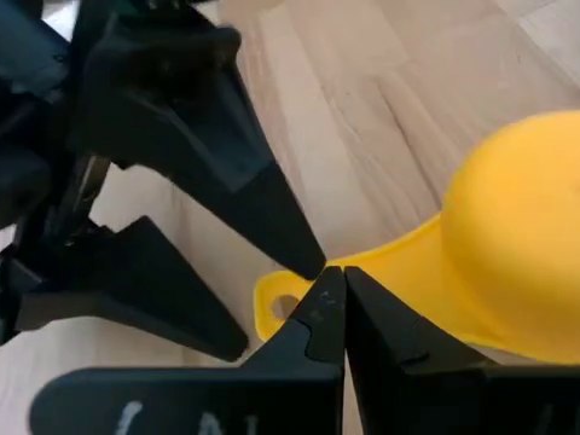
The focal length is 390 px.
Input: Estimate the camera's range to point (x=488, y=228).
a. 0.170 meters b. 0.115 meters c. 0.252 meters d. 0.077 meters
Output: b
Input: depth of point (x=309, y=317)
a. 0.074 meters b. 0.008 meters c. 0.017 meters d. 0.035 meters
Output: a
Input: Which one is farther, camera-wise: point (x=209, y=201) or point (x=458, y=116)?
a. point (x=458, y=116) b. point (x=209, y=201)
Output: a
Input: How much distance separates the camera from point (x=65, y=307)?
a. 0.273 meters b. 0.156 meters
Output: b
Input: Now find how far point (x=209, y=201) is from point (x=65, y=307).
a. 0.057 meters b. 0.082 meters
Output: b
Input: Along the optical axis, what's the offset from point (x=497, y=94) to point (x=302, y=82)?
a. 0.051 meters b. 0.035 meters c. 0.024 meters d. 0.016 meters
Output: a
